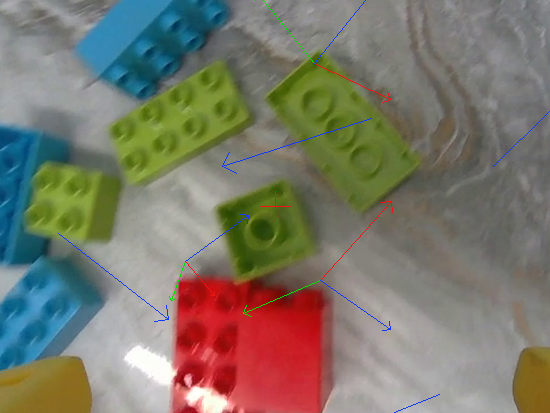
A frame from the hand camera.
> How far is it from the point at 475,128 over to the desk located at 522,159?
~22mm.
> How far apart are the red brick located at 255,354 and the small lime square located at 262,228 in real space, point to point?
~49mm.
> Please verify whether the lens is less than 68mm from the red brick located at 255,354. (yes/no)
No.
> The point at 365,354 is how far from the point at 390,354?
~10mm.
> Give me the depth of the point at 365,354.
~181mm.
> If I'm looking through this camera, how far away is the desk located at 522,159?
~172mm.
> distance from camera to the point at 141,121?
~204mm.
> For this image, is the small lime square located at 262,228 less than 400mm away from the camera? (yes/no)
Yes.
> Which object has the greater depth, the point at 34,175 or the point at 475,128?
The point at 34,175.
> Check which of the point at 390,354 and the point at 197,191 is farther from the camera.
The point at 197,191.
